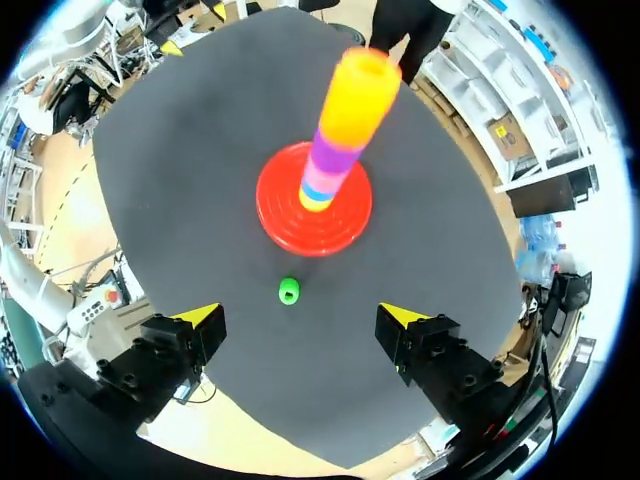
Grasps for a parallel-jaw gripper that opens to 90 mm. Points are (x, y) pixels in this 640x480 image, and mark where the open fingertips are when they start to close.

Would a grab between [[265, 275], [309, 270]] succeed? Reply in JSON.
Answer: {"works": false, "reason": "slips"}

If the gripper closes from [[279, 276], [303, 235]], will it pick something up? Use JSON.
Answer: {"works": false, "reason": "misses"}

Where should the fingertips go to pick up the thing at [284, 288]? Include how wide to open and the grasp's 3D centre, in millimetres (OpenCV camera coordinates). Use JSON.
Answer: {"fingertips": [[272, 286], [305, 291]], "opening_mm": 45, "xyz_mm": [-25, 76, 282]}

